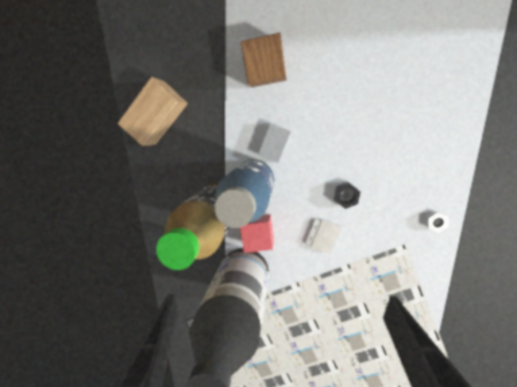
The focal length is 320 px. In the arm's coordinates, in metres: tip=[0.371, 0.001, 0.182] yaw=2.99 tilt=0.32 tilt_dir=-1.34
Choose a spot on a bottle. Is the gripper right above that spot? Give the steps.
Bottle: at (239, 200)
Where the gripper would land: (286, 194)
Gap right in the picture ~ -0.035 m
Gap up in the picture ~ 0.023 m
Picture right, in the arm's axes = (cos(yaw), sin(yaw)) = (cos(2.99), sin(2.99)) = (-0.989, 0.151)
Picture up, in the arm's axes = (-sin(yaw), cos(yaw)) = (-0.151, -0.989)
Move = gap right * picture right + gap up * picture up = -0.035 * (-0.989, 0.151) + 0.023 * (-0.151, -0.989) = (0.031, -0.028) m
Goal = tip + move = (0.371, 0.001) + (0.031, -0.028) = (0.402, -0.027) m
Length of the move = sqrt(0.031**2 + (-0.028)**2) = 0.042 m
Lined up (within 0.02 m)? 0.042 >= 0.02, so no
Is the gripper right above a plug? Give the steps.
Plug: at (323, 235)
Where the gripper would land: (286, 194)
Gap right in the picture ~ 0.045 m
Gap up in the picture ~ -0.046 m
Picture right, in the arm's axes = (cos(yaw), sin(yaw)) = (cos(2.99), sin(2.99)) = (-0.989, 0.151)
Picture up, in the arm's axes = (-sin(yaw), cos(yaw)) = (-0.151, -0.989)
Move = gap right * picture right + gap up * picture up = 0.045 * (-0.989, 0.151) + (-0.046) * (-0.151, -0.989) = (-0.038, 0.052) m
Goal = tip + move = (0.371, 0.001) + (-0.038, 0.052) = (0.333, 0.053) m
Length of the move = sqrt((-0.038)**2 + 0.052**2) = 0.064 m
Lined up (within 0.02 m)? 0.064 >= 0.02, so no
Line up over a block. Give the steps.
Block: at (258, 235)
Where the gripper would land: (286, 194)
Gap right in the picture ~ -0.028 m
Gap up in the picture ~ -0.041 m
Picture right, in the arm's axes = (cos(yaw), sin(yaw)) = (cos(2.99), sin(2.99)) = (-0.989, 0.151)
Picture up, in the arm's axes = (-sin(yaw), cos(yaw)) = (-0.151, -0.989)
Move = gap right * picture right + gap up * picture up = -0.028 * (-0.989, 0.151) + (-0.041) * (-0.151, -0.989) = (0.034, 0.036) m
Goal = tip + move = (0.371, 0.001) + (0.034, 0.036) = (0.405, 0.037) m
Length of the move = sqrt(0.034**2 + 0.036**2) = 0.050 m
Lined up to begin with (within 0.02 m)? 0.050 >= 0.02, so no
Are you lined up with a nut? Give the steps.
Nut: at (352, 200)
Where the gripper would land: (286, 194)
Gap right in the picture ~ 0.074 m
Gap up in the picture ~ -0.002 m
Picture right, in the arm's axes = (cos(yaw), sin(yaw)) = (cos(2.99), sin(2.99)) = (-0.989, 0.151)
Picture up, in the arm's axes = (-sin(yaw), cos(yaw)) = (-0.151, -0.989)
Move = gap right * picture right + gap up * picture up = 0.074 * (-0.989, 0.151) + (-0.002) * (-0.151, -0.989) = (-0.073, 0.013) m
Goal = tip + move = (0.371, 0.001) + (-0.073, 0.013) = (0.298, 0.014) m
Length of the move = sqrt((-0.073)**2 + 0.013**2) = 0.074 m
Lined up (within 0.02 m)? 0.074 >= 0.02, so no
